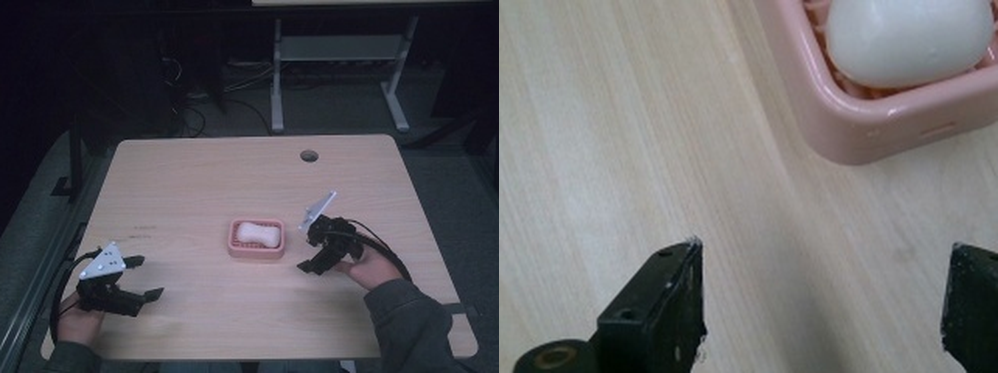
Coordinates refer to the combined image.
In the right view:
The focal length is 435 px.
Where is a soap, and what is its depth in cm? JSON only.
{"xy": [913, 36], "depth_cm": 12.4}
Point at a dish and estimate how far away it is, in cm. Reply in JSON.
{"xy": [919, 112], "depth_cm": 13.5}
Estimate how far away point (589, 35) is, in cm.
17.2
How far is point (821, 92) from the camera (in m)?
0.13
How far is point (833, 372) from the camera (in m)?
0.15
